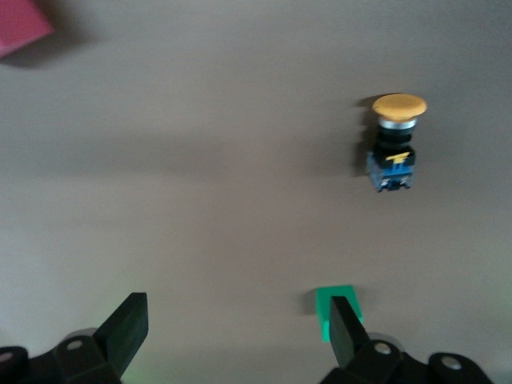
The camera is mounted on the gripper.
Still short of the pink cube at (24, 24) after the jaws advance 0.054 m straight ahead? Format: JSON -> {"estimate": false}
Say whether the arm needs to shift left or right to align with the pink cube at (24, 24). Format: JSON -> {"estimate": "left"}
